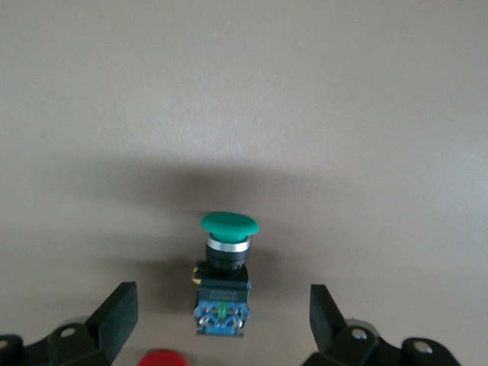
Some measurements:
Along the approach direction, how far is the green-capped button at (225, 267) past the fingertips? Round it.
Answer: 0.03m ahead.
